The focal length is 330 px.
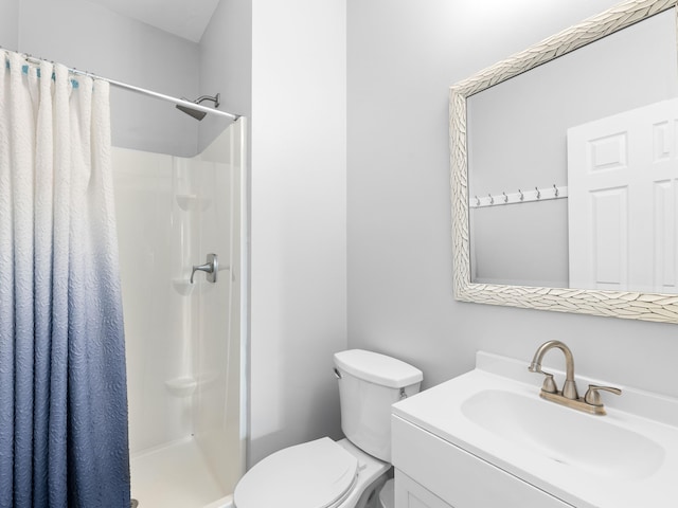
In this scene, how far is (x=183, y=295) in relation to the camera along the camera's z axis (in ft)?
6.66

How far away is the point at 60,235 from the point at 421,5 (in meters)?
1.54

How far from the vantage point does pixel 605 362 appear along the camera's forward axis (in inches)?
32.6

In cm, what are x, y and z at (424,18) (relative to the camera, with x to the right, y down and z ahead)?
(34, -93, 128)

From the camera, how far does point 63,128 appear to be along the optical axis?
1043mm

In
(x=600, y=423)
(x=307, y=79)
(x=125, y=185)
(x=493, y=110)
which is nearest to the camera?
(x=600, y=423)

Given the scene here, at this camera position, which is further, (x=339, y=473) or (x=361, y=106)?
(x=361, y=106)

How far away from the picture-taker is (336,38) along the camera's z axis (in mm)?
1646

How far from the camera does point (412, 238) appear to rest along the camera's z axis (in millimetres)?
1325

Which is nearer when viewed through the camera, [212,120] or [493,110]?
[493,110]

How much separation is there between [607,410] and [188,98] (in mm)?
2617

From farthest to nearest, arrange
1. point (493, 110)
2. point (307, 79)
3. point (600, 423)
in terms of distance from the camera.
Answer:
point (307, 79), point (493, 110), point (600, 423)

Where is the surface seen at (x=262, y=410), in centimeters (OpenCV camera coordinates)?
(-33, 67, 139)

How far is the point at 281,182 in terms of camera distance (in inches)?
57.4

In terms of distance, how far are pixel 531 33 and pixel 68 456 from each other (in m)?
1.97

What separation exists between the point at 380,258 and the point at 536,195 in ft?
2.21

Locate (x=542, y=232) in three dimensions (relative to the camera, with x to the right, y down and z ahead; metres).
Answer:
(0.60, -0.06, 0.96)

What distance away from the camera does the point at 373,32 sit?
152 cm

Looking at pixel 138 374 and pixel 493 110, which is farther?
pixel 138 374

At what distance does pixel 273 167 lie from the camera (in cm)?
144

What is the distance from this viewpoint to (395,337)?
1.40 metres

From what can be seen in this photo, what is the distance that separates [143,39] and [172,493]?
2.58 metres

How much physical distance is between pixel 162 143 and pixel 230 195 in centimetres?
99
